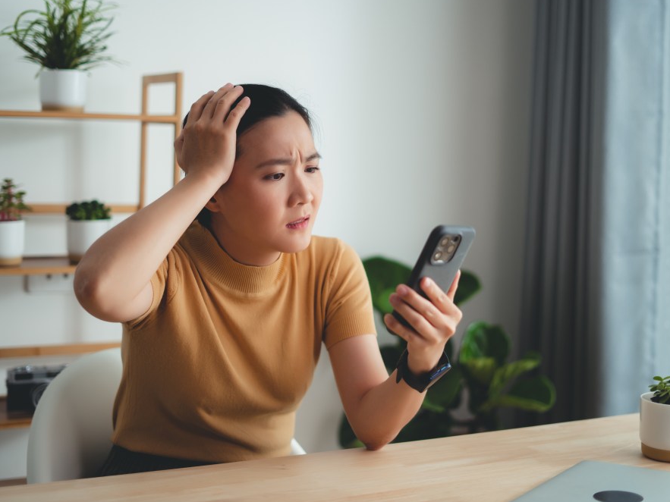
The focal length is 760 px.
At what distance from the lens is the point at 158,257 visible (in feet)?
3.52

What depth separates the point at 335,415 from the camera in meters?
2.79

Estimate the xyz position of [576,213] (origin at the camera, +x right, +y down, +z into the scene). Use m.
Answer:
(0.85, -0.13, 2.65)

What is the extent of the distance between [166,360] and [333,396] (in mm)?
1641

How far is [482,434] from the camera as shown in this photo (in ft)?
3.97

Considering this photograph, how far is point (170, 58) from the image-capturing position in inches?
98.3

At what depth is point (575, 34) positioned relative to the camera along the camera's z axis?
8.52 feet

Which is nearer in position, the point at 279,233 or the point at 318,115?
the point at 279,233

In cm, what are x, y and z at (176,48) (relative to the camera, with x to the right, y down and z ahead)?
(-52, -66, 250)

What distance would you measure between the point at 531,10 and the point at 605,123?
78cm

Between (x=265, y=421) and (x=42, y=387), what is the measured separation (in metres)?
1.15

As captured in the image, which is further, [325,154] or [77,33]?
[325,154]

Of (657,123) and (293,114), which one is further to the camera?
(657,123)

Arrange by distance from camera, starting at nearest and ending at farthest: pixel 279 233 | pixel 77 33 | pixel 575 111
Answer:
1. pixel 279 233
2. pixel 77 33
3. pixel 575 111

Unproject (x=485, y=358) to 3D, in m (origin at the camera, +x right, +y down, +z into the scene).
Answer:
(0.53, 0.37, 2.65)

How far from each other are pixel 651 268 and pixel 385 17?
4.17ft

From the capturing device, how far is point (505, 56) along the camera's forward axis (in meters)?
2.95

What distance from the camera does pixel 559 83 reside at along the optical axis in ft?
8.81

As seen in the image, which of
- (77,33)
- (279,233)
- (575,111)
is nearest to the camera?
(279,233)

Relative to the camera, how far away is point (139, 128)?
2.49 metres

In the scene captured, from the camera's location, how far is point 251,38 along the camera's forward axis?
2.58 meters

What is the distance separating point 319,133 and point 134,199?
666mm
